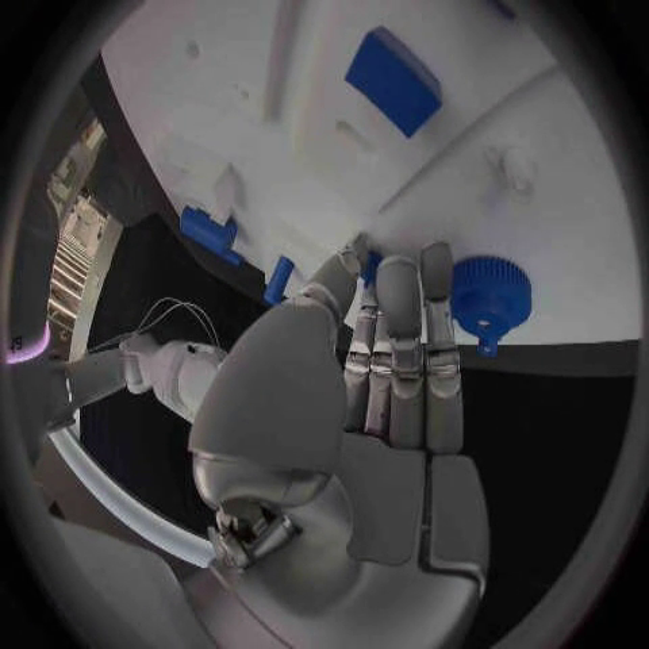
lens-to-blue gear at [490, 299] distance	8.0 cm
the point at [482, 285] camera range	7.9 cm
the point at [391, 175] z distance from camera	6.9 cm
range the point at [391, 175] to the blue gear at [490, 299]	7.7 cm
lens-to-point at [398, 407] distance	8.0 cm
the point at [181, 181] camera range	11.4 cm
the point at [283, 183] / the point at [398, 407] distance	12.5 cm
